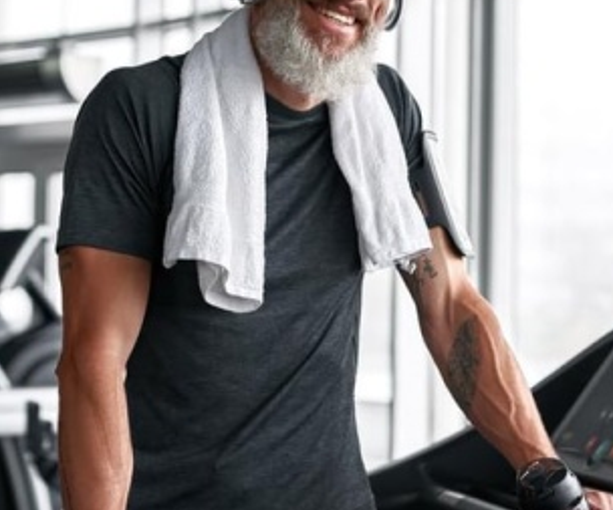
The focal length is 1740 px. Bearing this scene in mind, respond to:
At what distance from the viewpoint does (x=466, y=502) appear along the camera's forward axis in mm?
2399

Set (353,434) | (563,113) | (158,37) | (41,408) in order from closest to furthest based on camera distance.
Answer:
(353,434) < (41,408) < (563,113) < (158,37)

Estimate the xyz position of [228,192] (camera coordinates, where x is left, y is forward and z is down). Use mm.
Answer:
(85, 1918, -69)

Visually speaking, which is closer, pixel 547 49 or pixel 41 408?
pixel 41 408

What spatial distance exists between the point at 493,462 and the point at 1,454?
9.63ft

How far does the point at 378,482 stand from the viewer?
257 centimetres

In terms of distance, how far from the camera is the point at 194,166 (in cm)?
188

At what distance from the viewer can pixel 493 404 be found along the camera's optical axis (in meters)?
2.06

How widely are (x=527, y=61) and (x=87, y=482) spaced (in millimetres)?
4548

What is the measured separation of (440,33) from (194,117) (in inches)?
183

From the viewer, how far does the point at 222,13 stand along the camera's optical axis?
23.9 feet

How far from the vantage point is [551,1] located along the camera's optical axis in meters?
5.98

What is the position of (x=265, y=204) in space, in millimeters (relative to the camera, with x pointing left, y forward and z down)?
(47, 1967, -57)

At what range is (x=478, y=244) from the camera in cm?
617

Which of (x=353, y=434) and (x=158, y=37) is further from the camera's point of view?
(x=158, y=37)

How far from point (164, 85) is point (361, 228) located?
28 cm

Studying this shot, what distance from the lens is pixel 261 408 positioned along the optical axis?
1.95 meters

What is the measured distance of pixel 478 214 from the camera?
6155 millimetres

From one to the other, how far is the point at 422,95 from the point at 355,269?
14.7 feet

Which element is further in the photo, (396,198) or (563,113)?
(563,113)

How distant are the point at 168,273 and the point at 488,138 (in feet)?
14.2

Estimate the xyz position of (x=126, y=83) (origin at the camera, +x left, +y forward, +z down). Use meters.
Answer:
(0.20, 1.89, -0.19)

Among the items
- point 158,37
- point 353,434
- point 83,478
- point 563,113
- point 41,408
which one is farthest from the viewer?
point 158,37
